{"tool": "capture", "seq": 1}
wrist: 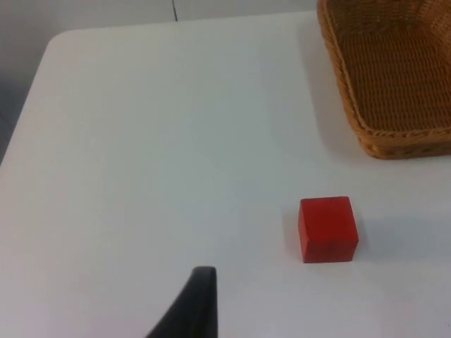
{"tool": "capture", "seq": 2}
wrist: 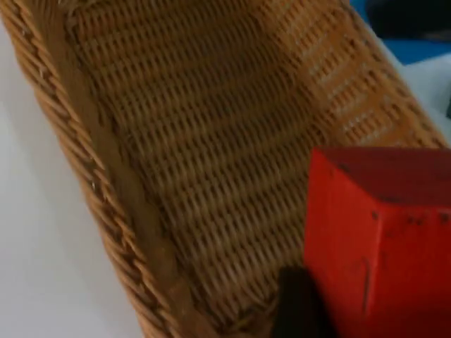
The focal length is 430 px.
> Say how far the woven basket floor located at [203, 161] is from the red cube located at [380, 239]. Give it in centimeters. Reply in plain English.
About 21cm.
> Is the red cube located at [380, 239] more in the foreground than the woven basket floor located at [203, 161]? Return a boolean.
true
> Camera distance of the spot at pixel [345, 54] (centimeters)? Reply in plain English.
The depth is 28cm.
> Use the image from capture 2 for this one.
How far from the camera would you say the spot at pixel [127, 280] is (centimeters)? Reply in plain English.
Around 19cm.
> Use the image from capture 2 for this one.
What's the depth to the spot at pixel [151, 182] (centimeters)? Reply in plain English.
Looks like 26cm.
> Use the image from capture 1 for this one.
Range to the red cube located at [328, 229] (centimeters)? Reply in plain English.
Depth: 41cm.
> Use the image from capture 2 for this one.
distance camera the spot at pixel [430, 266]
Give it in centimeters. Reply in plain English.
Depth: 7cm.
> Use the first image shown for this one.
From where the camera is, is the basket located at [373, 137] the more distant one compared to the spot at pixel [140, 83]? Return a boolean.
false
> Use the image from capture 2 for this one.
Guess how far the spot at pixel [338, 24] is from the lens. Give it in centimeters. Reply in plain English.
Depth: 28cm.
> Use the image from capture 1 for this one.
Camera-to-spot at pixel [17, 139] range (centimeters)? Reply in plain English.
It's about 59cm away.
